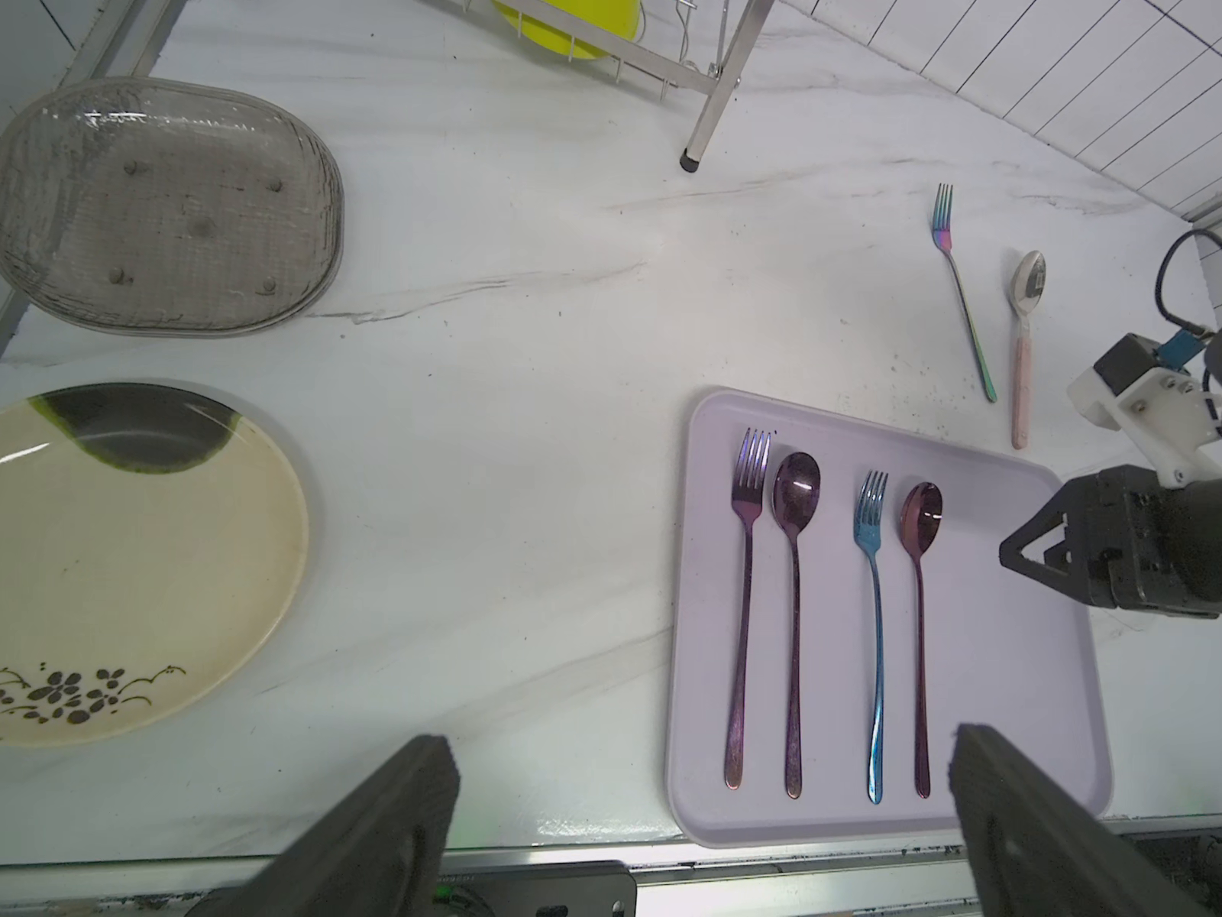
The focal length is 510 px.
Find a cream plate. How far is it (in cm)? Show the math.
Position in the image: (119, 529)
Opposite edges: (116, 383), (116, 733)
Size in the image = 733 - 383 = 350 px
Real size: about 15.0 cm
Depth = focal length * real size / size in the image = 510 * 15.0 / 350 = 21.9 cm
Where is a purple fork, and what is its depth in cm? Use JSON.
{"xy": [751, 466], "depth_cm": 37.1}
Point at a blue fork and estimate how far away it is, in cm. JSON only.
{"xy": [873, 494], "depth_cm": 40.6}
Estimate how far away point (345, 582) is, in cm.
27.2
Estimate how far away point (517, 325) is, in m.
0.340
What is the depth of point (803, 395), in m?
0.411
